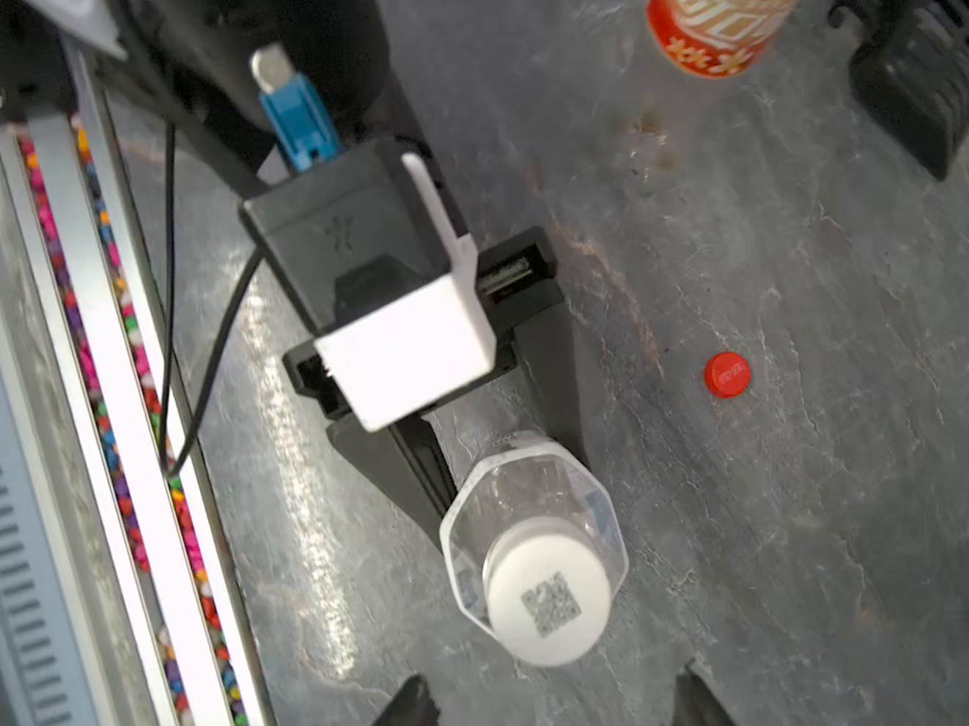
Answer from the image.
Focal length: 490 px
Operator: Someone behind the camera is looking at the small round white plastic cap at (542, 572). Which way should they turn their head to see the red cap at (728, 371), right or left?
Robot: right
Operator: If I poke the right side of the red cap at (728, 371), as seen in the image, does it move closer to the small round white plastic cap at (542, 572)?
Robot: yes
